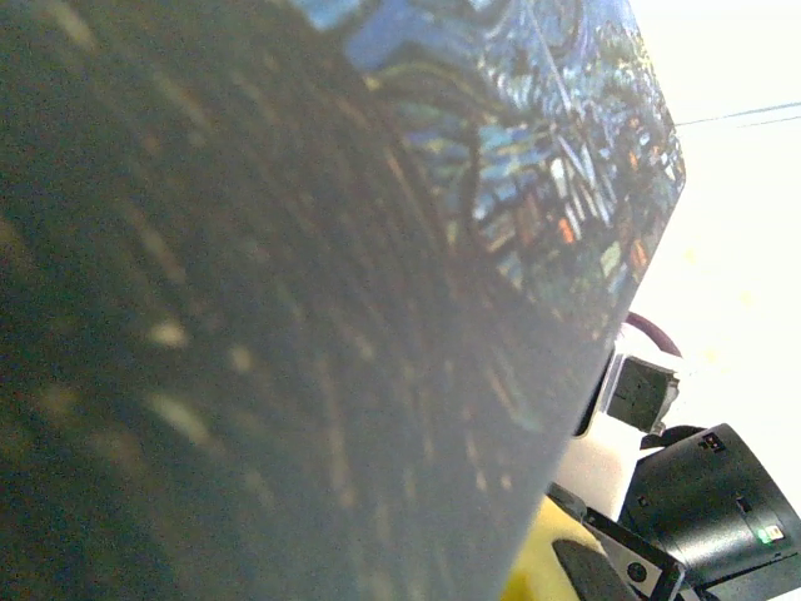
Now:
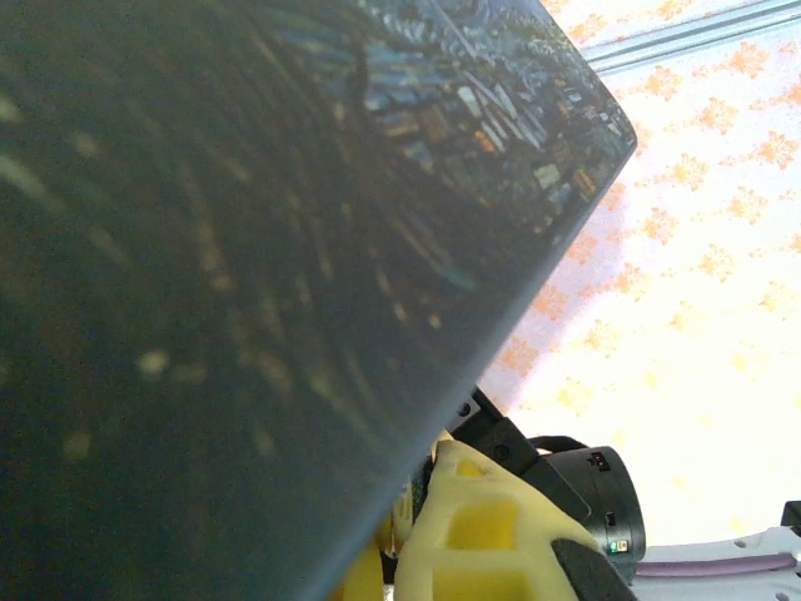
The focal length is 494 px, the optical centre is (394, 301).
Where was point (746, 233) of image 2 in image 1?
out of view
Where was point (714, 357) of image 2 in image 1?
out of view
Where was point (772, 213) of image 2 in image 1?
out of view
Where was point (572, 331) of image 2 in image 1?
hidden
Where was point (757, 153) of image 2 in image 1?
out of view
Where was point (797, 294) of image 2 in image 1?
out of view
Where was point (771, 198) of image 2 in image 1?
out of view
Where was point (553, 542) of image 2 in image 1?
on the gripper
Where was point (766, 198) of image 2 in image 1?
out of view
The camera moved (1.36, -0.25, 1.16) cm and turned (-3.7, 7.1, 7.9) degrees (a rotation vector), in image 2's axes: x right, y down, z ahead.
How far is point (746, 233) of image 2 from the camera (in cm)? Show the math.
In image 1: out of view, so can't triangulate
Depth by eye ≈ 70.5 cm
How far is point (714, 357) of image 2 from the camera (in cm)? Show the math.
In image 1: out of view, so can't triangulate
Depth by eye ≈ 69.0 cm
